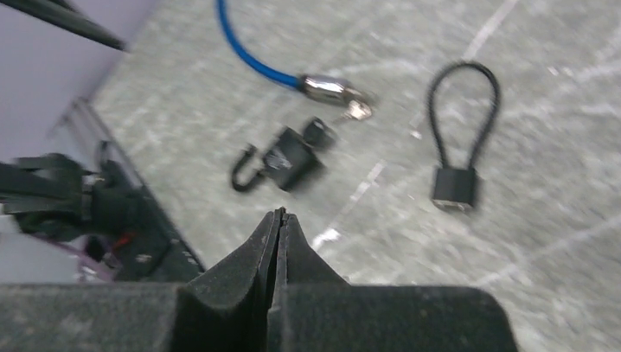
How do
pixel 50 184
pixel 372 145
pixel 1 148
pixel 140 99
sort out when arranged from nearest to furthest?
pixel 50 184
pixel 372 145
pixel 140 99
pixel 1 148

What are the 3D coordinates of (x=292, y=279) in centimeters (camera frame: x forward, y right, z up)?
(8.0, -0.4, -2.2)

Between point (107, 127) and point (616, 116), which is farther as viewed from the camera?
point (107, 127)

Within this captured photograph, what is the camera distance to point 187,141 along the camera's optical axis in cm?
50.3

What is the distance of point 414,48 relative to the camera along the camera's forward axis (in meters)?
0.386

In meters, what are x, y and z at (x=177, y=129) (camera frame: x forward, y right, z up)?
(0.519, -0.187, 0.065)

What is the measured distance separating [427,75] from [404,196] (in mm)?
123

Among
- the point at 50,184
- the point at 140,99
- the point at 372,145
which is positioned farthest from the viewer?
the point at 140,99

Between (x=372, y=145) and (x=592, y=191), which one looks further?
(x=372, y=145)

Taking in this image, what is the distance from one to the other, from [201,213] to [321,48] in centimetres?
24.6

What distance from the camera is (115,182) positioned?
0.531 metres

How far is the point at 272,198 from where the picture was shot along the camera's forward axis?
1.368 ft

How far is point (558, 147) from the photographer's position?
30.6cm

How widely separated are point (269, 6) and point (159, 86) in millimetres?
208

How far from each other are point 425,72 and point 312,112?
125mm

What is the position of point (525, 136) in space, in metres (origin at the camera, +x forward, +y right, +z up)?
(0.319, 0.179, 0.033)

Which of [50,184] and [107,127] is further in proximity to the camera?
[107,127]

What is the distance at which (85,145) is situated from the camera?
0.612 metres

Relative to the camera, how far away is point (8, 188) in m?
0.191

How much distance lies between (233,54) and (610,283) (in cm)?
46.0

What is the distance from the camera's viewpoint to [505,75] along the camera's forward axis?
1.111 feet

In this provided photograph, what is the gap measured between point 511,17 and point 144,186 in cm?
48.2

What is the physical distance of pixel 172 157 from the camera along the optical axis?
509 millimetres
